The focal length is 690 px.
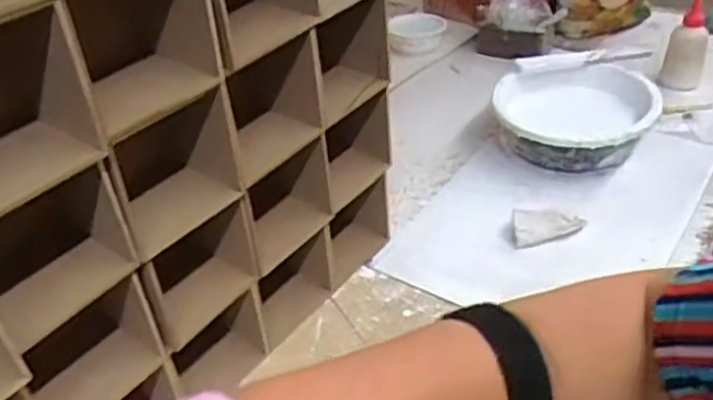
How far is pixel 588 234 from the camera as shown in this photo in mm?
838

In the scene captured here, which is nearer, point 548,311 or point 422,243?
point 548,311

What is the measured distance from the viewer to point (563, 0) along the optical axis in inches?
49.63

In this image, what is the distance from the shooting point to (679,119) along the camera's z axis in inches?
41.52

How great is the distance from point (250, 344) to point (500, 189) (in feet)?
1.293

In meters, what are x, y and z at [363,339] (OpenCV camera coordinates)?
(0.008, 0.152, 0.746)

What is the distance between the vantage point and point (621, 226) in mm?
848

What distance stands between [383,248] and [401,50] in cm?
52.0

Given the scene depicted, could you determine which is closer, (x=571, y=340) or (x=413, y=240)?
(x=571, y=340)

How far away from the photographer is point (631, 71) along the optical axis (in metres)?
1.022

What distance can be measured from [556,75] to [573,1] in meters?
0.311

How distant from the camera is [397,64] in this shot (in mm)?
1289

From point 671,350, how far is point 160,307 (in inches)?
16.65

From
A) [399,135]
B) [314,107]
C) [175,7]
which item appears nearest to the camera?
[175,7]

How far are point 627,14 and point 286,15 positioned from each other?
904 mm

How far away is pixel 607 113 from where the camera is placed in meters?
1.042

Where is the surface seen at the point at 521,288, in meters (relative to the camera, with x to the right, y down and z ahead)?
(0.194, 0.105, 0.810)

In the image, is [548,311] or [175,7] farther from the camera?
[175,7]

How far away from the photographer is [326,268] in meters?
0.787

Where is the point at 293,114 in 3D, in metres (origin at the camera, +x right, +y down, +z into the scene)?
(-0.064, -0.086, 0.691)

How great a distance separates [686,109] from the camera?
107.9 cm

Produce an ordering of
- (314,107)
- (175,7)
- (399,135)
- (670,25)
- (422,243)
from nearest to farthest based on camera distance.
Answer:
(175,7) → (314,107) → (422,243) → (399,135) → (670,25)

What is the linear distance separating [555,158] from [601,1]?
505mm
